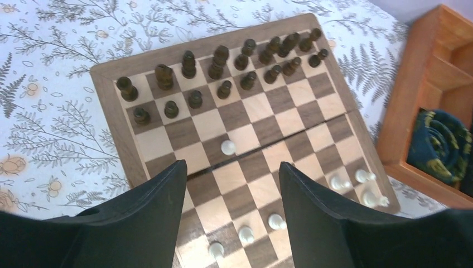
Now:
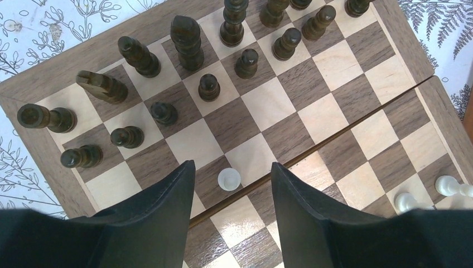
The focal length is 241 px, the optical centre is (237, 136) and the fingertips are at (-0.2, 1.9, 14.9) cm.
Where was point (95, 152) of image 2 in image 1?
[148, 116]
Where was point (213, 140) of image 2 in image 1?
[221, 122]
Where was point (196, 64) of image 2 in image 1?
[218, 76]
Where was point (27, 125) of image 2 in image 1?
[120, 88]
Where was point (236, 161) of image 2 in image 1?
[233, 137]
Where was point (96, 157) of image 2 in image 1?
[148, 119]
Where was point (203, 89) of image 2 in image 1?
[223, 89]
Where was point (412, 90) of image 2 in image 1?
[343, 115]
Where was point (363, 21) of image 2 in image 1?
[318, 70]
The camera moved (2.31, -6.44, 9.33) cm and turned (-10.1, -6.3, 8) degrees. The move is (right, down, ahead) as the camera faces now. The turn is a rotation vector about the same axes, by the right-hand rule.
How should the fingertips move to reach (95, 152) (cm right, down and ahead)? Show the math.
Same point in image 1: (148, 116)
Lens distortion: small
With the camera's turn undone = (148, 116) rotated by (10.1, 6.3, -8) degrees = (170, 85)
Parallax in x = 170 − 95 = 75 px
Pixels from centre = 170 − 237 = -67 px
Depth = (focal length × move right − pixels from centre × move ahead) ÷ parallax = (241 × 2.31 − (-67) × 9.33) ÷ 75 = (556.71 − (-625.11)) ÷ 75 = 1181.82 ÷ 75 = 15.8 cm
Right of the camera ≈ -9.5 cm
Down from the camera ≈ 1.0 cm
Offset = (right, down, depth) − fingertips = (-9.5, 1.0, 15.8) − (-0.2, 1.9, 14.9) = (-9.3, -0.9, 0.9) cm
Between the fingers? no
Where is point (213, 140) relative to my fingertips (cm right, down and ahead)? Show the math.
Same point in image 1: (221, 122)
Lens distortion: small
With the camera's turn undone = (221, 122) rotated by (10.1, 6.3, -8) degrees = (243, 79)
Parallax in y = 79 − 140 = -61 px
Pixels from centre = 79 − 136 = -57 px
Depth = (focal length × move down − pixels from centre × move ahead) ÷ parallax = (241 × (-6.44) − (-57) × 9.33) ÷ (-61) = (-1552.04 − (-531.81)) ÷ (-61) = -1020.23 ÷ (-61) = 16.7 cm
Right of the camera = (x − centre x) × depth ÷ focal length = (213 − 237) × 16.7 ÷ 241 = -1.7 cm
Down from the camera = (y − centre y) × depth ÷ focal length = (140 − 136) × 16.7 ÷ 241 = 0.3 cm
Offset = (right, down, depth) − fingertips = (-1.7, 0.3, 16.7) − (-0.2, 1.9, 14.9) = (-1.5, -1.6, 1.8) cm
Between the fingers? no
